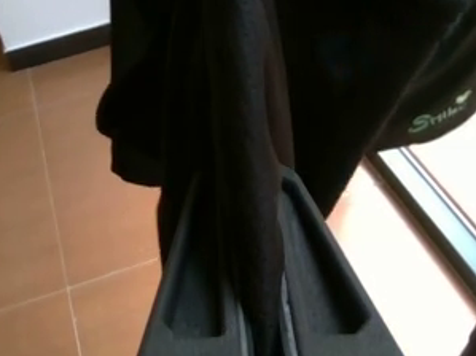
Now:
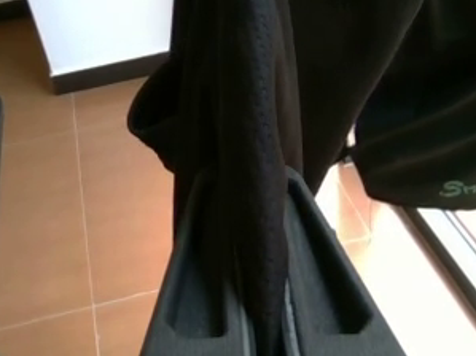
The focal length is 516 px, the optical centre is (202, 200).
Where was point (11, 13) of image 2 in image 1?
out of view
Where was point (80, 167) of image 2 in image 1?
[43, 146]
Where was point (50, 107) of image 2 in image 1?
[6, 84]
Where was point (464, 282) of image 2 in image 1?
[437, 236]
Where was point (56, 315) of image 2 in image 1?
[30, 301]
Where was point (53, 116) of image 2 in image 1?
[10, 94]
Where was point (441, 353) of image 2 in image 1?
[419, 308]
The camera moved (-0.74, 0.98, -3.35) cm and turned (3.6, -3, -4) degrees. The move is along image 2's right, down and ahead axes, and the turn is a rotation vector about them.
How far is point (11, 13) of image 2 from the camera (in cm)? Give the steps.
Same point in image 1: out of view, so can't triangulate
Depth by eye: about 249.2 cm
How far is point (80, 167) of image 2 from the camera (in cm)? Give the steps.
Same point in image 1: (43, 146)
Lens distortion: small
Without the rotation = (43, 146) rotated by (-3.6, 3, 4) degrees = (76, 169)
Shift in x = 76 - 80 = -4 px, too small to triangulate
Depth by eye: about 176.5 cm
